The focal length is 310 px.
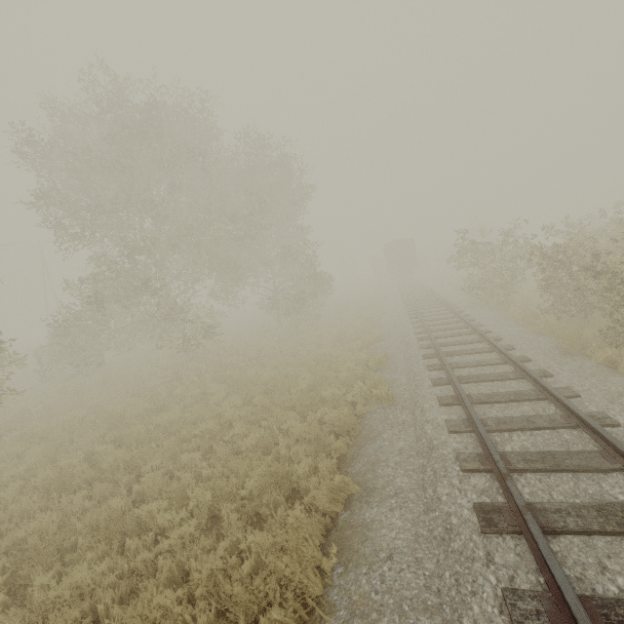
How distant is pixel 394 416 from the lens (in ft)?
22.1

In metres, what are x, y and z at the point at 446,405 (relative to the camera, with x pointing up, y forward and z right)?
(-1.93, 6.46, 2.78)

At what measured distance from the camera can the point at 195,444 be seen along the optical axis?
791cm

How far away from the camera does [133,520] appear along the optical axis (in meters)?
5.86

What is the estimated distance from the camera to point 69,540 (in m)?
5.31

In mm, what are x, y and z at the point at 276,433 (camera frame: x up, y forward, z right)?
(-2822, 7254, -827)

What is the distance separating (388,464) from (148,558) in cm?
385

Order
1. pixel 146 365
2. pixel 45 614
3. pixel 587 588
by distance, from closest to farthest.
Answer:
pixel 587 588 < pixel 45 614 < pixel 146 365

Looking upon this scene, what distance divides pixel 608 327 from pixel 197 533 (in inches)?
438

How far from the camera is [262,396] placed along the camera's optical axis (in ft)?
31.8

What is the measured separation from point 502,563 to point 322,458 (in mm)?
3690

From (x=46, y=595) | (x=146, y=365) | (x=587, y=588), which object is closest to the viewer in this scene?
(x=587, y=588)

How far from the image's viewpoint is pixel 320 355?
43.2 feet

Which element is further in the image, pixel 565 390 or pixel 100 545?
pixel 565 390

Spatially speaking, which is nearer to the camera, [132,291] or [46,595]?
[46,595]

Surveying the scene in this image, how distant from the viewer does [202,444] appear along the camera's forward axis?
308 inches

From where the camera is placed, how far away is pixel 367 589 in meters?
3.32

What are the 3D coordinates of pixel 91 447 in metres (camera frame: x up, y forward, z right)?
(-3.75, 8.66, -6.13)

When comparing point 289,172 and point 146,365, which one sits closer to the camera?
point 146,365

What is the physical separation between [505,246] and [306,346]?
10814mm

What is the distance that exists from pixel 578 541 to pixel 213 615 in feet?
13.4

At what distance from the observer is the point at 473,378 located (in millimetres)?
7383
